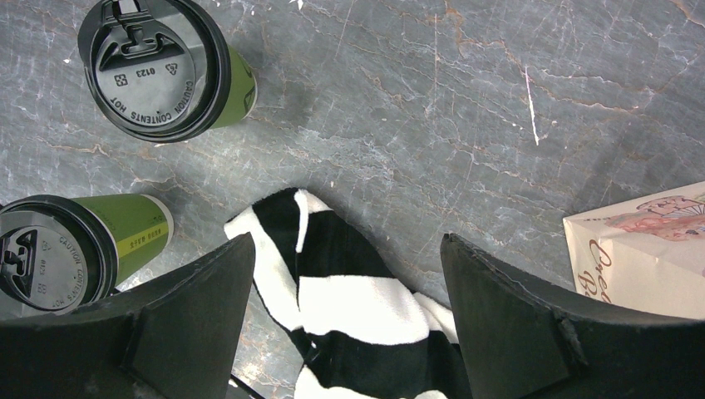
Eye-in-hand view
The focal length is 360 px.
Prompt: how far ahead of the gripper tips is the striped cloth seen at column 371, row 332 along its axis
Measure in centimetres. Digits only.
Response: 2.5

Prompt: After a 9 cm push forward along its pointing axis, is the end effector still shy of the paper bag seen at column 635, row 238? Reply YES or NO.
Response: NO

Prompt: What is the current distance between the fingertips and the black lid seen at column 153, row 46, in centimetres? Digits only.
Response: 16.5

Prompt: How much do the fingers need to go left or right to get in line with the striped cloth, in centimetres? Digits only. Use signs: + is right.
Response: +1.9

